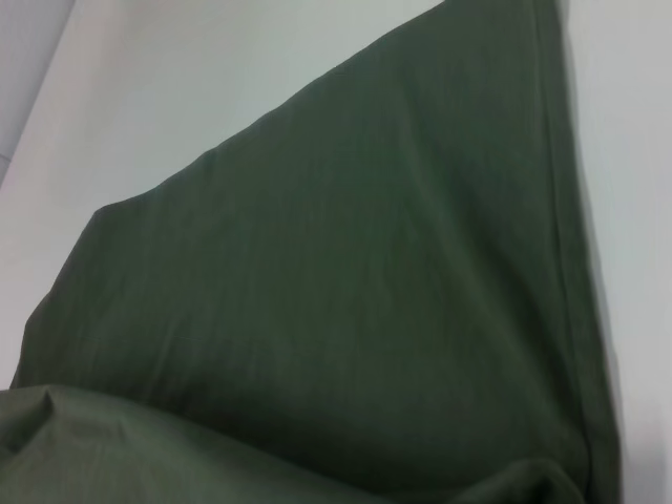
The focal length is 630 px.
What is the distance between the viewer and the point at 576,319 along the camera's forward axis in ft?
0.795

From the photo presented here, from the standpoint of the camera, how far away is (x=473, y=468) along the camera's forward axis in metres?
0.247

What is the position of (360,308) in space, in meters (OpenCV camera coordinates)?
(0.009, 0.026, 0.315)

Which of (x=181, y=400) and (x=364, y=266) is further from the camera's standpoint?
(x=181, y=400)

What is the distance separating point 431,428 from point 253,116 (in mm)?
303

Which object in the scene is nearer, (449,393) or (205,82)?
(449,393)

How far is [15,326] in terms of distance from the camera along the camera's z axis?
2.121ft

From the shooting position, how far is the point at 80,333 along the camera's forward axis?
0.507m

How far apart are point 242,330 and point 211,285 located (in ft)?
0.185

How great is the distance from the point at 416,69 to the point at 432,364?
17.6 cm

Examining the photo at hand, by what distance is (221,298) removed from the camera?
1.332ft

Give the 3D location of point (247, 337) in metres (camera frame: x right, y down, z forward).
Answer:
(-0.055, 0.048, 0.371)

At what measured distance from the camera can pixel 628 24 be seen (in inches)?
11.18

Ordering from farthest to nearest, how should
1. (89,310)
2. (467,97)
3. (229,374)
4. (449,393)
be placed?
(89,310)
(229,374)
(467,97)
(449,393)

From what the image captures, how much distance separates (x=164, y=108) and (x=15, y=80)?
0.554 meters

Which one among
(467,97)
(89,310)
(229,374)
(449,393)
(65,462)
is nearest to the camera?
(449,393)

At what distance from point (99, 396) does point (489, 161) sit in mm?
313

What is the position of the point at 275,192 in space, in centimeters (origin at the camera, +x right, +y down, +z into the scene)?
(-4.3, -4.1, 41.3)

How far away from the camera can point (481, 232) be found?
284mm

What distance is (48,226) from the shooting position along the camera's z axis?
0.711m

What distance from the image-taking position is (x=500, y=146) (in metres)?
0.297

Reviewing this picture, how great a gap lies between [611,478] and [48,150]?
819 millimetres
